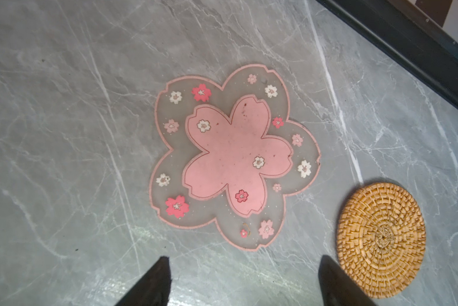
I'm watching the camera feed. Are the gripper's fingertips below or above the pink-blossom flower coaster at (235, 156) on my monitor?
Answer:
Below
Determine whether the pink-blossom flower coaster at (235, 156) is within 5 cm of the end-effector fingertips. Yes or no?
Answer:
No
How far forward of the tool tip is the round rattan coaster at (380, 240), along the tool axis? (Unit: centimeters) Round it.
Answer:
8
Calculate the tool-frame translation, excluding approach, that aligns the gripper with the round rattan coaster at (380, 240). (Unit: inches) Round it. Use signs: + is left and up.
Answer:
-5, -3
